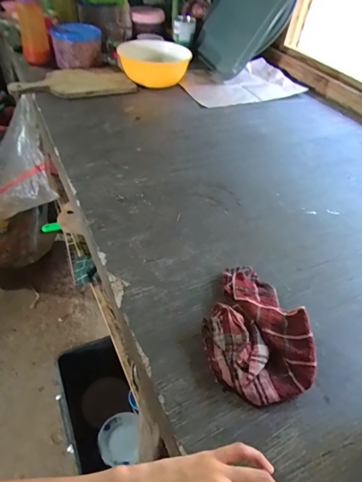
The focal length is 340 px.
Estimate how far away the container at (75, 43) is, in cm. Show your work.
Edge pixels: (52, 46), (101, 46)
Actual size ≈ 13.8 cm
Size in pixels = 101 - 52 = 49 px
Distance from the camera = focal length * actual size / size in pixels = 340 * 13.8 / 49 = 95.8 cm
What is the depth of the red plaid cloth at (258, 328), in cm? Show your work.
Edge pixels: (251, 269), (252, 405)
Actual size ≈ 16.7 cm
Size in pixels = sqrt((252 - 251)^2 + (405 - 269)^2) = 136 px
Distance from the camera = focal length * actual size / size in pixels = 340 * 16.7 / 136 = 41.8 cm
